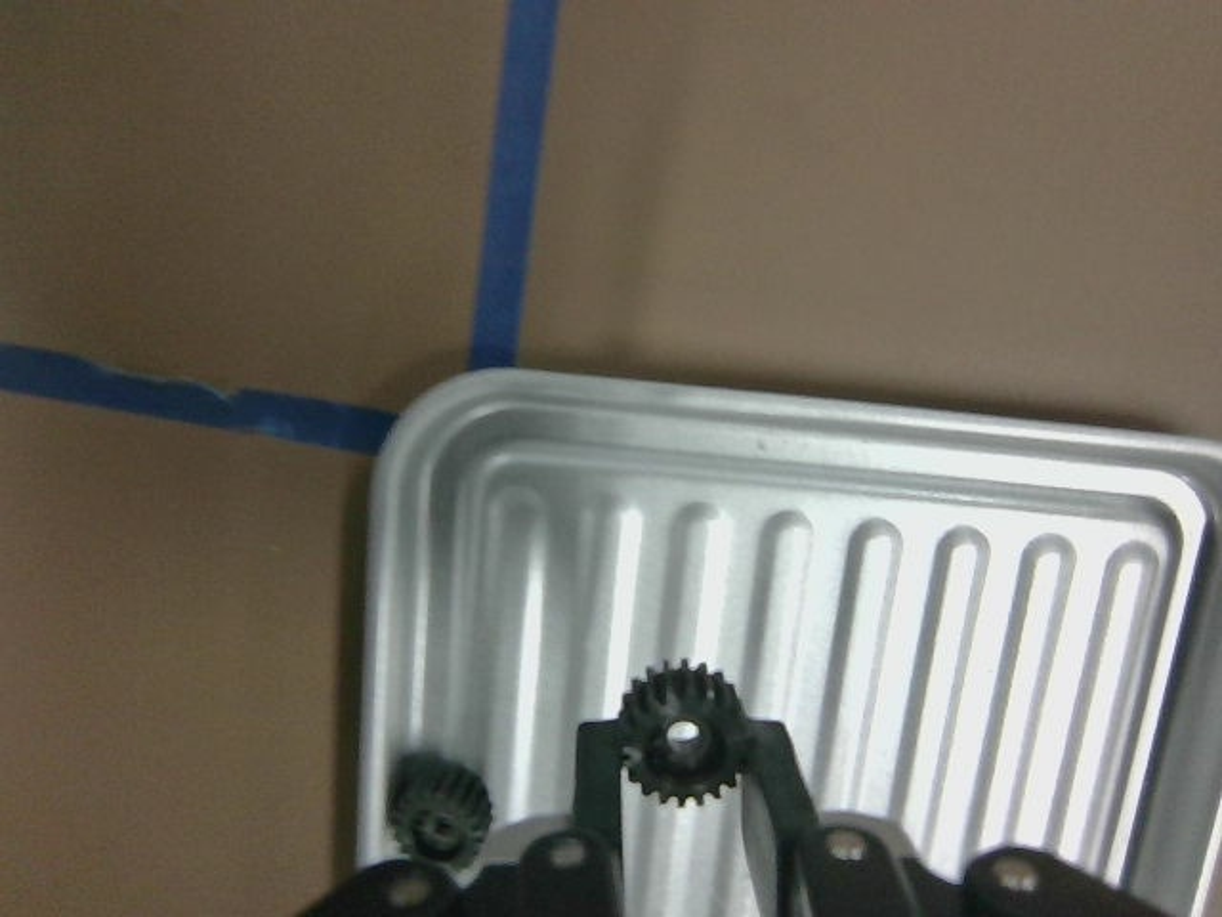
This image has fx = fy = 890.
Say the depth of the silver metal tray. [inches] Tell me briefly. Its depth is about 8.7 inches.
